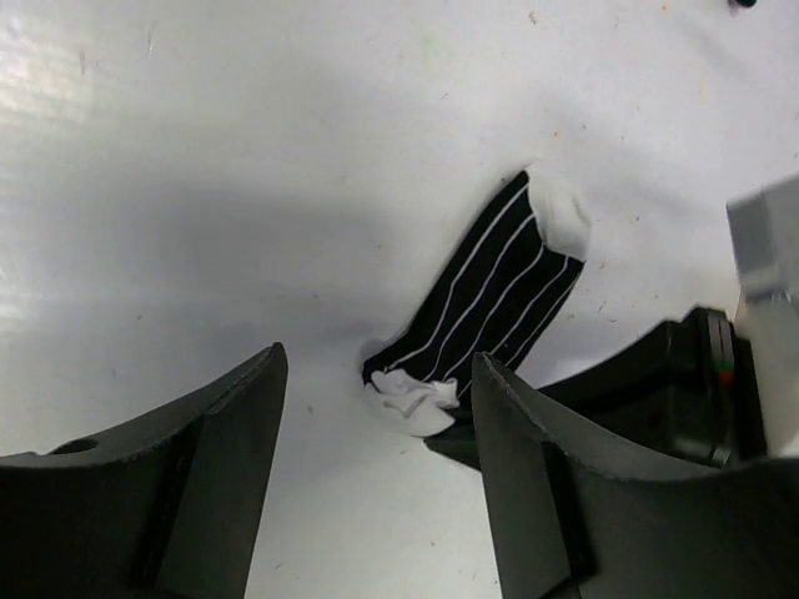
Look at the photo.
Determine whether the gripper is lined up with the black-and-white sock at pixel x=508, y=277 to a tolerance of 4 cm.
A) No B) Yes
A
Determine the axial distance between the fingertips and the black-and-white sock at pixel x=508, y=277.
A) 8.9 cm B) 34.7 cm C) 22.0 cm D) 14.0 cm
A
